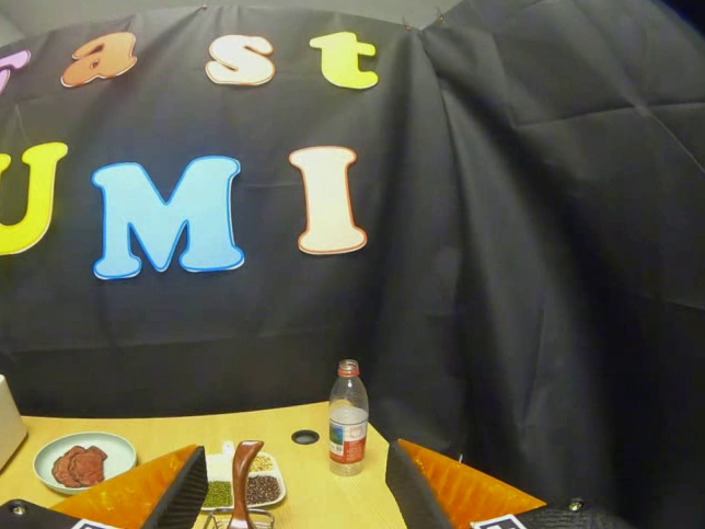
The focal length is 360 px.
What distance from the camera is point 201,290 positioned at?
0.771 meters

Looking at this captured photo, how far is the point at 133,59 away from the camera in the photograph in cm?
71.3

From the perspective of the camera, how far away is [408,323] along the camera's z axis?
2.844 feet

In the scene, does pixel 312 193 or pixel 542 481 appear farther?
pixel 312 193

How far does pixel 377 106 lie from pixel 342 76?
0.155m

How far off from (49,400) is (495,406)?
111.2 cm

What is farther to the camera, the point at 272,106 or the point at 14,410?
the point at 272,106

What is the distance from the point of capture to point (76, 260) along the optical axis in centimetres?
65.7

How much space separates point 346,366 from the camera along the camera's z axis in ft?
1.634

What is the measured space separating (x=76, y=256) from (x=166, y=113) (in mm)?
485

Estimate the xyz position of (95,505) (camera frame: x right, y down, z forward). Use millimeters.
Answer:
(-76, 84, 60)

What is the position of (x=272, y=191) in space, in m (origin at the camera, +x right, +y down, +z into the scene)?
(-0.193, -0.210, 0.840)

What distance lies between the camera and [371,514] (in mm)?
373

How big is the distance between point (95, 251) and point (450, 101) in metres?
1.033

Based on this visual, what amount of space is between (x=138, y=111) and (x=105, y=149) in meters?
0.150

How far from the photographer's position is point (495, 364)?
685 mm

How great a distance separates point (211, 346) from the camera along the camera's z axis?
77.1cm

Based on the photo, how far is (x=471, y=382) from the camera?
0.763 m

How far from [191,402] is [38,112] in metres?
1.052

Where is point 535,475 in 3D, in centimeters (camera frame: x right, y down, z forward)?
(40.9, 46.4, 52.4)
